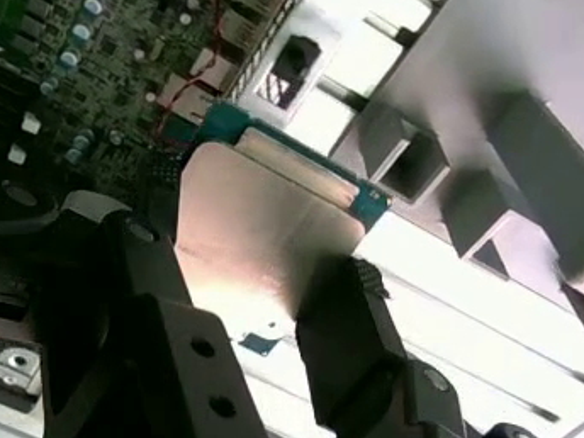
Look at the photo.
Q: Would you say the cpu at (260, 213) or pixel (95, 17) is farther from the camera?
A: Pixel (95, 17).
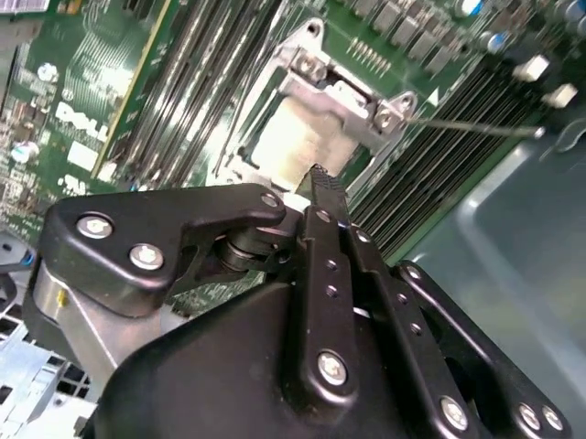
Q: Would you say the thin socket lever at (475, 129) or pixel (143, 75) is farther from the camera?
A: The thin socket lever at (475, 129).
